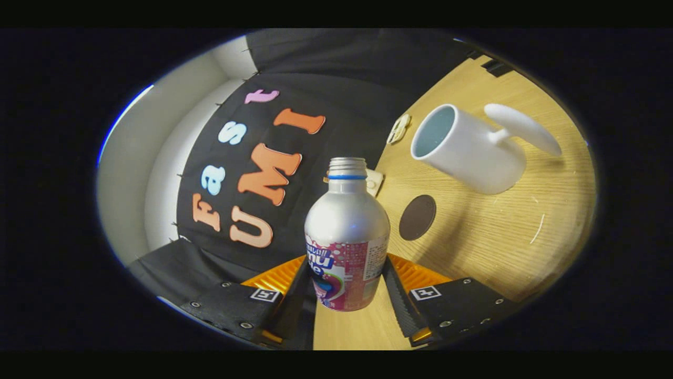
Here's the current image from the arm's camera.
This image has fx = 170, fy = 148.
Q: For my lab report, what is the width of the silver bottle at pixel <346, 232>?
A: 5.7 cm
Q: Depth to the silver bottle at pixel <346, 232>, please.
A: 10.0 cm
